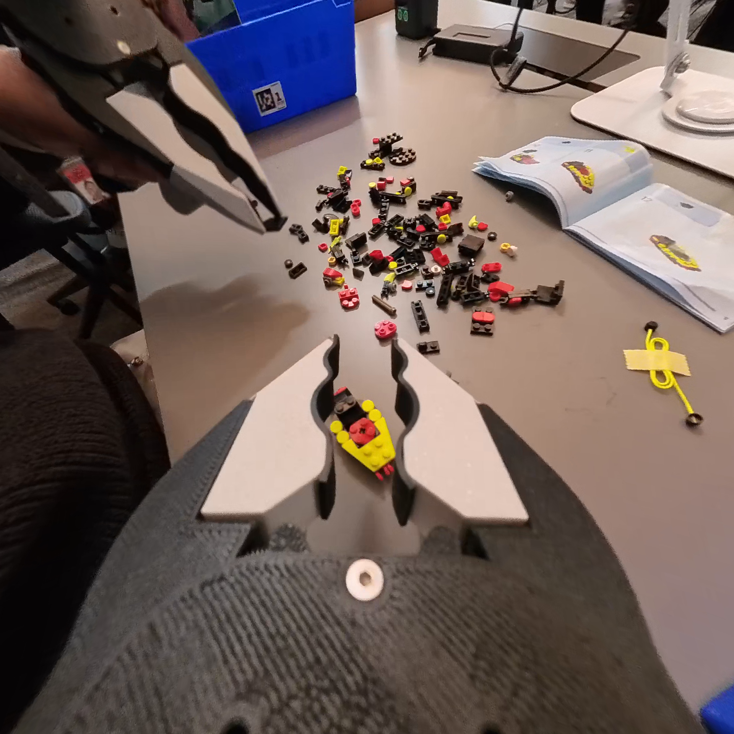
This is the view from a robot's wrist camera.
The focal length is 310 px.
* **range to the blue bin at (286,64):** 40.4 cm
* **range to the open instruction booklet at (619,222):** 26.1 cm
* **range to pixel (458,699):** 3.9 cm
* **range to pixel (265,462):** 7.4 cm
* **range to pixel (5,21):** 15.4 cm
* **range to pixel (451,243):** 28.2 cm
